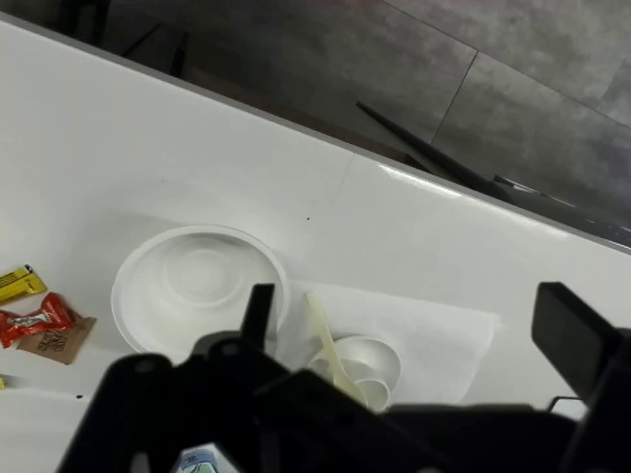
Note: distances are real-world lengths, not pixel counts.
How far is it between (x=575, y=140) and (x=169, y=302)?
4.640ft

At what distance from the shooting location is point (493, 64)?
1.33 meters

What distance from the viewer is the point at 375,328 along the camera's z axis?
557mm

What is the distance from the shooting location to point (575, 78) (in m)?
1.38

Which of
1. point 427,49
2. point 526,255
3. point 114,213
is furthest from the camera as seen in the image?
point 427,49

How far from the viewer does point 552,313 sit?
14.7 cm

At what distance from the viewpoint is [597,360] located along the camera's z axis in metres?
0.13

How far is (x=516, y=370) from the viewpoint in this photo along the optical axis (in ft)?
2.09

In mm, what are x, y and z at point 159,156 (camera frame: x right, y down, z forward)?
(-135, -69, 417)

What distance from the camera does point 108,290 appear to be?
465 mm

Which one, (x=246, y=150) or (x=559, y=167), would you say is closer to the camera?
(x=246, y=150)

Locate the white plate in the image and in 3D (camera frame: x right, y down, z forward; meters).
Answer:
[202, 276], at (-0.112, 0.040, 0.478)

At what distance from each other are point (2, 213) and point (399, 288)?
389 millimetres

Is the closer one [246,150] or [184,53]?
[246,150]

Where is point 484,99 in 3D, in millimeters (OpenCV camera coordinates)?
(479, -388, 1367)

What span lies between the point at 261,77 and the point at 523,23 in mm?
713

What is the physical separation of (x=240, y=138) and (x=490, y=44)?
3.658 ft

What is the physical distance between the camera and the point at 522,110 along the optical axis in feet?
4.60
